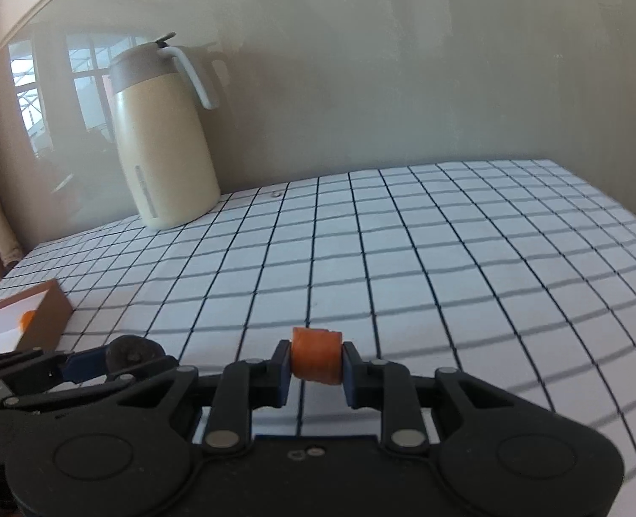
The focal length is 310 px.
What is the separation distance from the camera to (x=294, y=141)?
1.547 ft

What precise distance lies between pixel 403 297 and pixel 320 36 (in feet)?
1.292

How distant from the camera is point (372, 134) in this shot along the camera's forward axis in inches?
18.19

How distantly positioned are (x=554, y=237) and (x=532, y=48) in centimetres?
37.2

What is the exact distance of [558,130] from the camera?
41.9 centimetres

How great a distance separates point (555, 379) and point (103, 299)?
0.416m

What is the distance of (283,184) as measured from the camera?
0.482m

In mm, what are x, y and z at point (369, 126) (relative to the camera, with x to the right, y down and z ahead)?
(79, -205, 455)

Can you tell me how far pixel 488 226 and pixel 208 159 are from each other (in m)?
0.377

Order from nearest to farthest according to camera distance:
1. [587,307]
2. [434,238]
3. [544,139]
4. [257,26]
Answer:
[587,307], [434,238], [257,26], [544,139]

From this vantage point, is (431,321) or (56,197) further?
(56,197)

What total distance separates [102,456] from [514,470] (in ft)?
0.254

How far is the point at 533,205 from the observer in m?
0.312

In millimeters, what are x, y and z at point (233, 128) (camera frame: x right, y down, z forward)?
(-133, -207, 460)

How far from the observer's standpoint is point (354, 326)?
21.1cm

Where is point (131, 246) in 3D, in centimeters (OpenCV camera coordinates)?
(-27.0, -2.1, 40.3)

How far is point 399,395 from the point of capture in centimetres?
7.4

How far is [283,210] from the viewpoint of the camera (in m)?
0.397

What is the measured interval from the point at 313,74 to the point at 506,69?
0.318 m

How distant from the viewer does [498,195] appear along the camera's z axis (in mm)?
346

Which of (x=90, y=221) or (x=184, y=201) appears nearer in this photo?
(x=184, y=201)

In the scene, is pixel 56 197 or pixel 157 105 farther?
pixel 56 197

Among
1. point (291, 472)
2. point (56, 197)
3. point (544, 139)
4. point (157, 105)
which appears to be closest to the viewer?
point (291, 472)
